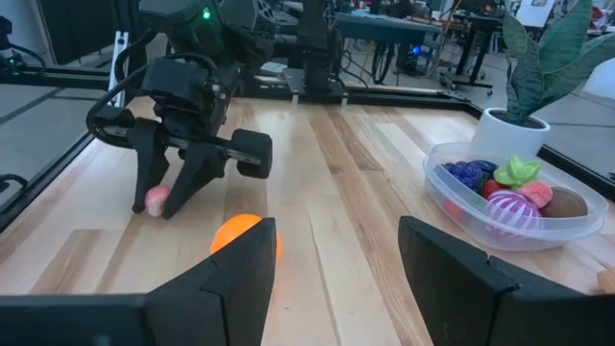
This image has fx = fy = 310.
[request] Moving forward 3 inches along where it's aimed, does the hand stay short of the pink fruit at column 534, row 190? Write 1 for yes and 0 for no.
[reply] 1
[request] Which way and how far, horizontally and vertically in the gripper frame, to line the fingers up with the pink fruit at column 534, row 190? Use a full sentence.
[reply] The alignment correction needed for the pink fruit at column 534, row 190 in the end effector's frame is 0.221 meters to the right and 0.071 meters down.
